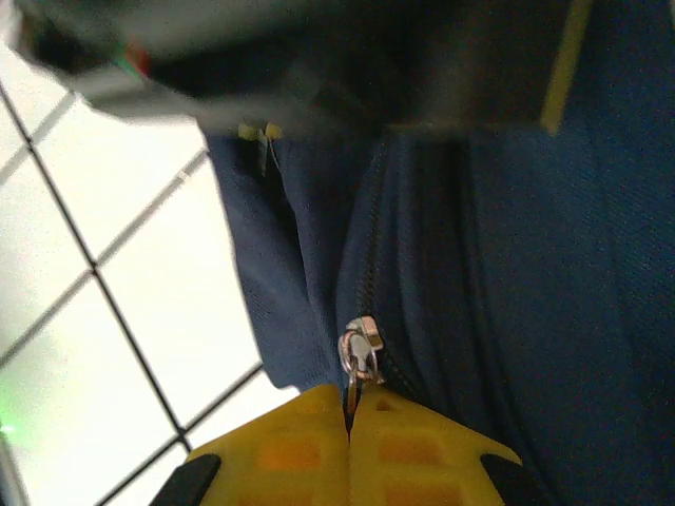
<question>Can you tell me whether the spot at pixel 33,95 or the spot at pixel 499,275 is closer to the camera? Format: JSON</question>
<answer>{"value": "spot at pixel 499,275"}</answer>
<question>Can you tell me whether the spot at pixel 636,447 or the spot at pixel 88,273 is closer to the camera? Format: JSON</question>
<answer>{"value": "spot at pixel 636,447"}</answer>
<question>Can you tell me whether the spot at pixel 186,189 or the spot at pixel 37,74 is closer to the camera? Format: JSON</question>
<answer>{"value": "spot at pixel 186,189"}</answer>
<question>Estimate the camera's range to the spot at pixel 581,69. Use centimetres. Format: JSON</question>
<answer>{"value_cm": 12.7}</answer>
